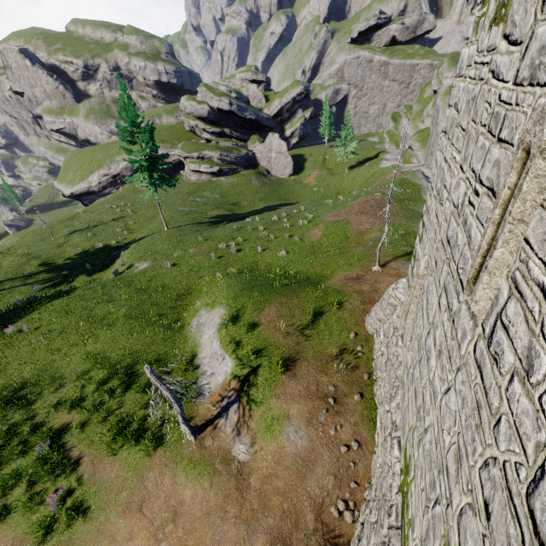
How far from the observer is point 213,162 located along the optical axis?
53000 millimetres

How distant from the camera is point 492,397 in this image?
2.98 metres

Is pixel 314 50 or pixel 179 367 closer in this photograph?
pixel 179 367

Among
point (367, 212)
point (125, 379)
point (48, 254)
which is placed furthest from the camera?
point (48, 254)

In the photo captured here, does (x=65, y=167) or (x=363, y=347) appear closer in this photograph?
(x=363, y=347)

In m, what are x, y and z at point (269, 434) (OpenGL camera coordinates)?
(-0.15, -6.24, -10.53)

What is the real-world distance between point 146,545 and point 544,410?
499 inches

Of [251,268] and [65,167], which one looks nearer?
[251,268]

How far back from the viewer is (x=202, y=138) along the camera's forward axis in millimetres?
58531

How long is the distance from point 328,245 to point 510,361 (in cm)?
2118

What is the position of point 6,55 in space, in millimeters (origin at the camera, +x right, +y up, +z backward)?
(-56488, 46185, -57844)

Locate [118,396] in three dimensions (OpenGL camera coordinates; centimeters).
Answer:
(-787, -626, -1387)

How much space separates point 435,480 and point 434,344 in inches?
90.8

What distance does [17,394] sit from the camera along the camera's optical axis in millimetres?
14852

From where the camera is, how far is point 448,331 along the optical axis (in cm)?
478

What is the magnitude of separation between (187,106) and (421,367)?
62.0m

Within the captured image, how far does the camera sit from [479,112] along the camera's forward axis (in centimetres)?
470

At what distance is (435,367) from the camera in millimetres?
5246

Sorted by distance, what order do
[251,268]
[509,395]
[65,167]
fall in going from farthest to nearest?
[65,167] → [251,268] → [509,395]

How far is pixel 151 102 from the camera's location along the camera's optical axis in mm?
68000

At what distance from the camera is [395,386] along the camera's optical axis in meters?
9.16

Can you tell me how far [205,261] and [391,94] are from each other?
65.2 meters

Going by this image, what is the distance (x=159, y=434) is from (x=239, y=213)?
32.5 metres
